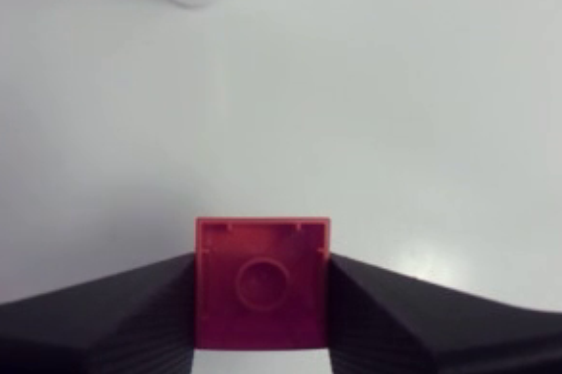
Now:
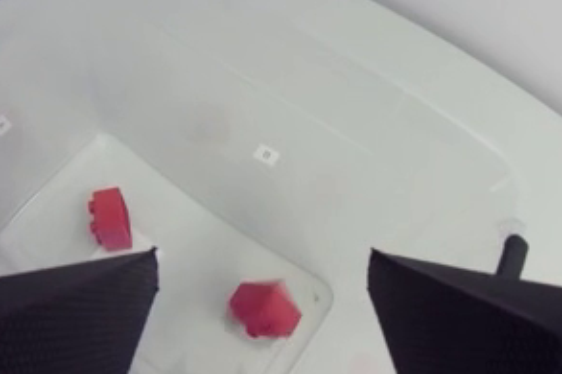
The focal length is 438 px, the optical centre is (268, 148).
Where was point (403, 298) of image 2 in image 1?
on the gripper
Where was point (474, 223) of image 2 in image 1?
out of view
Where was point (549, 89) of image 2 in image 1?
out of view
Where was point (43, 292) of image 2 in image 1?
on the gripper
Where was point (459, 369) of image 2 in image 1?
on the gripper
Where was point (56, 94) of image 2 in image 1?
out of view
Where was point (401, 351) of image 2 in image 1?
on the gripper
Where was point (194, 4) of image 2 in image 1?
out of view
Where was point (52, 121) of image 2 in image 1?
out of view
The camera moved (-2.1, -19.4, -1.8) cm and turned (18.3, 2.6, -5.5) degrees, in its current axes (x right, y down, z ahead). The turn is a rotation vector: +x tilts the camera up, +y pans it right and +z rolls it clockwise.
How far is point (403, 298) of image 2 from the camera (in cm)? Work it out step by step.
In image 1: it moves with the camera, so can't triangulate
Depth ≈ 9.0 cm
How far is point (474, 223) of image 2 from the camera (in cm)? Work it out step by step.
In image 1: out of view, so can't triangulate
Depth ≈ 17.2 cm
